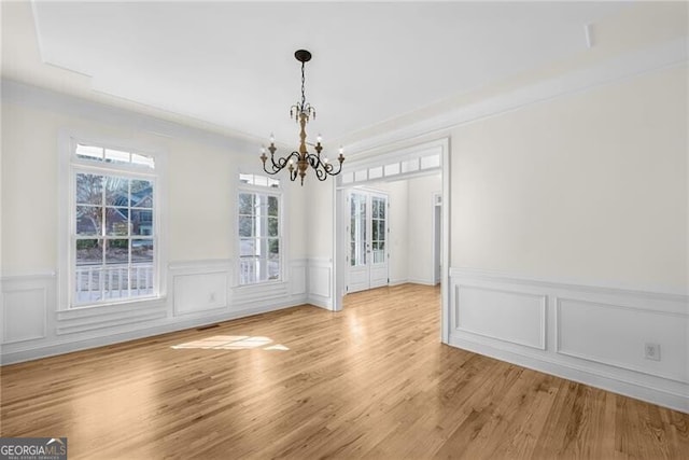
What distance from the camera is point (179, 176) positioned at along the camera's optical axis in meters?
4.27

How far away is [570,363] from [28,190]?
18.7 ft

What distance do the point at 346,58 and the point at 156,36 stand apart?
4.84 ft

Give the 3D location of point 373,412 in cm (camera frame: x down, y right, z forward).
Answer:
(137, 21, 230)

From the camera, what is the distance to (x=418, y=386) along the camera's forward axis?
106 inches

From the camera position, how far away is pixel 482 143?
137 inches

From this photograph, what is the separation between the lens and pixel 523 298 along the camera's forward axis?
3.15 meters

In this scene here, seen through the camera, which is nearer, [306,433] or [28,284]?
[306,433]

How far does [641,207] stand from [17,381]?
557 cm

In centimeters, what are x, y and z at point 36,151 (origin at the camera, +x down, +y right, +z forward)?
(-84, -330, 328)

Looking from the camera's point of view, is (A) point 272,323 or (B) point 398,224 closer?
(A) point 272,323

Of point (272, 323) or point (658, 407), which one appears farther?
point (272, 323)

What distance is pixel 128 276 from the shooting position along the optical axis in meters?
3.88

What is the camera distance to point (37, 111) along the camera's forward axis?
10.8 feet

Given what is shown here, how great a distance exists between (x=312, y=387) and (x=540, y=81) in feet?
11.7

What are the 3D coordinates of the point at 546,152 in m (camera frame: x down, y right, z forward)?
(-0.76, 1.99, 3.01)

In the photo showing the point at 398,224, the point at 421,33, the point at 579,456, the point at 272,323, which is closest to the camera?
the point at 579,456

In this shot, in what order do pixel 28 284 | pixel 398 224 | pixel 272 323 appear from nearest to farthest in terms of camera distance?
pixel 28 284, pixel 272 323, pixel 398 224

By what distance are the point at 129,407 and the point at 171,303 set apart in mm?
1992

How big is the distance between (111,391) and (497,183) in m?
4.17

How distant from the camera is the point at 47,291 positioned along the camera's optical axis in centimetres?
332

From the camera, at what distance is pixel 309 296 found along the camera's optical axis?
5.85m

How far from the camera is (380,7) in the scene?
6.57 feet
